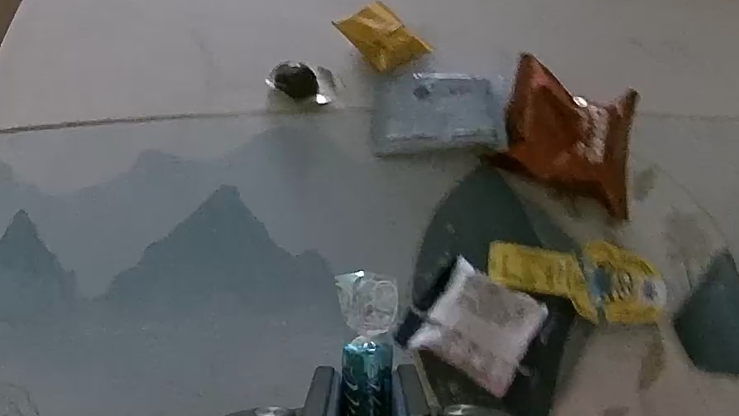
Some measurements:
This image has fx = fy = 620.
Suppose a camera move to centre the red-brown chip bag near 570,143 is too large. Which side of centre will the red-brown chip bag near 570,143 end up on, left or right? left
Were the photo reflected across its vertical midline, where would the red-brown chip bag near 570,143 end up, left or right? left
